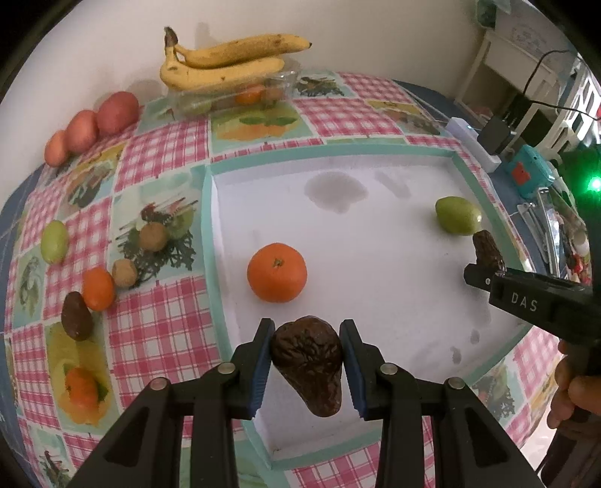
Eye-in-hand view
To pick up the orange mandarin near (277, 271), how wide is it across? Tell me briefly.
The orange mandarin near (277, 271) has a width of 3.7 centimeters.

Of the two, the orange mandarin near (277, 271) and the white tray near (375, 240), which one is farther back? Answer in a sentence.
Checking the orange mandarin near (277, 271) against the white tray near (375, 240), the farther from the camera turns out to be the white tray.

